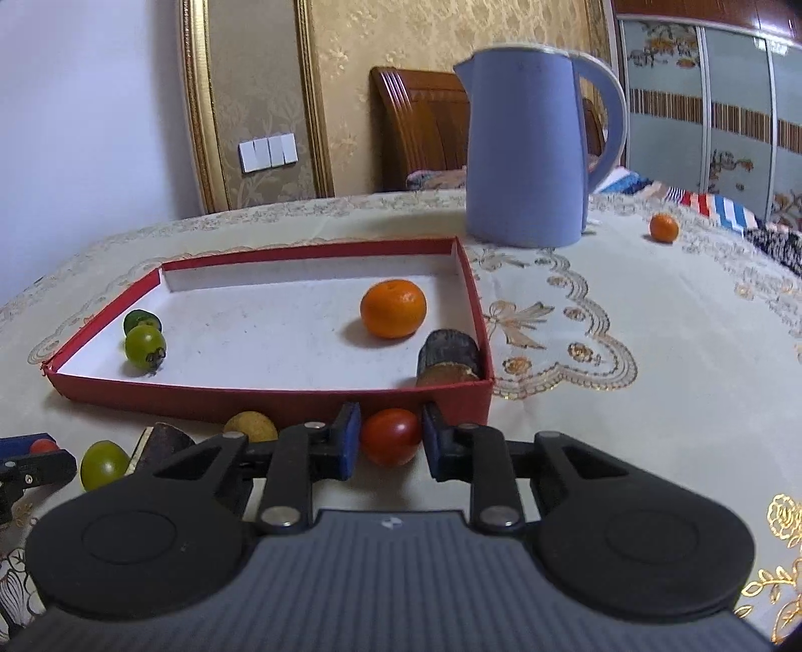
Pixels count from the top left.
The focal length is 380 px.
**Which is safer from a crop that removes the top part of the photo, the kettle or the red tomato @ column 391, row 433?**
the red tomato

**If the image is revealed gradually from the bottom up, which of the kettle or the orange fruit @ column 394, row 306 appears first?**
the orange fruit

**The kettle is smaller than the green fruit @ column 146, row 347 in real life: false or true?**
false

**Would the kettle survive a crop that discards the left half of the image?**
yes

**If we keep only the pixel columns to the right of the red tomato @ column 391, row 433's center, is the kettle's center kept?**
yes

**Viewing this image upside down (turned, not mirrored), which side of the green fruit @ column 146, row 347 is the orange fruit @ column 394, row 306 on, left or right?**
left

